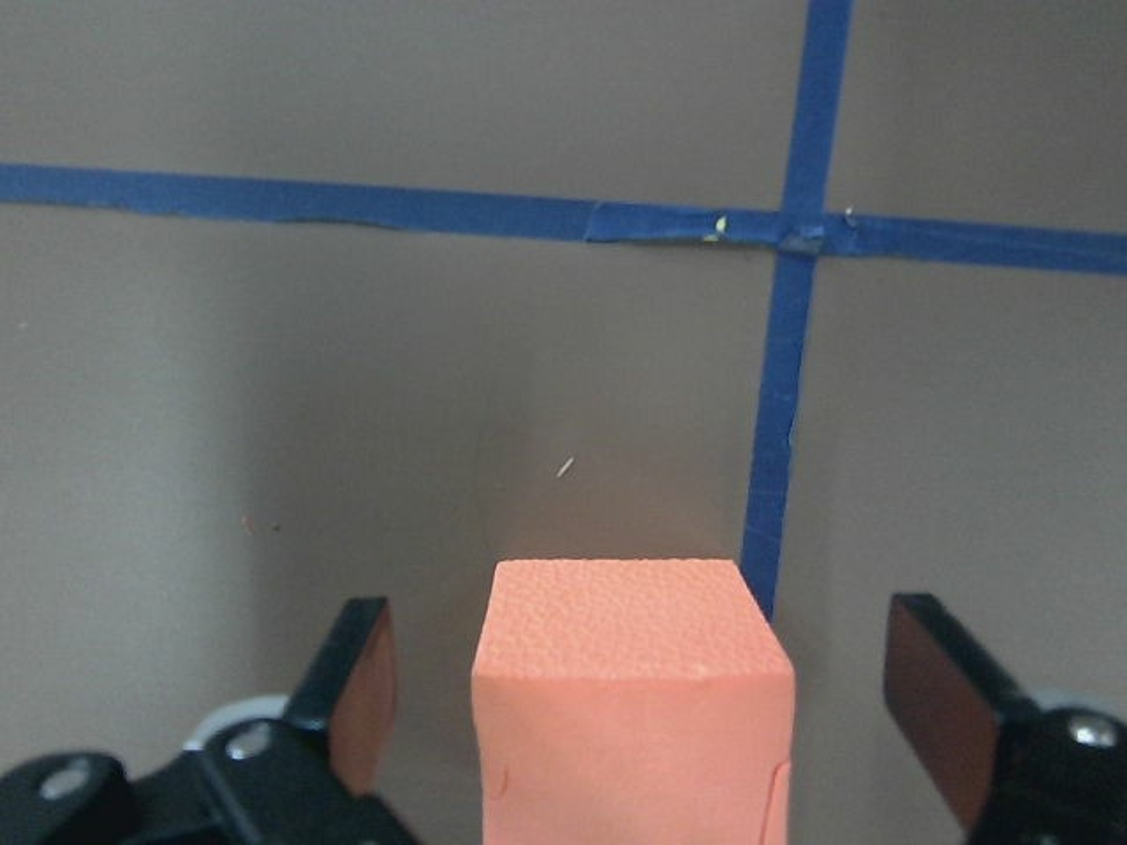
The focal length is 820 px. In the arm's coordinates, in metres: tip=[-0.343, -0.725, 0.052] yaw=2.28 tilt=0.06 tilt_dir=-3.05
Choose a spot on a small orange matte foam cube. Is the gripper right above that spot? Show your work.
Small orange matte foam cube: at (636, 678)
Spot straight below the gripper: (620, 543)
Gap right in the image ≈ -0.002 m
Gap up in the image ≈ -0.008 m
Image right, in the arm's axes = (cos(yaw), sin(yaw)) = (cos(2.28), sin(2.28)) = (-0.651, 0.759)
Image up, in the arm's axes = (-sin(yaw), cos(yaw)) = (-0.759, -0.651)
Move = gap right × image right + gap up × image up = -0.002 × (-0.651, 0.759) + (-0.008) × (-0.759, -0.651) = (0.007, 0.004) m
Target = tip + move = (-0.343, -0.725) + (0.007, 0.004) = (-0.336, -0.721) m
Length of the move = √(0.007² + 0.004²) = 0.008 m
Lined up (within 0.02 m)? 0.008 < 0.02, so yes
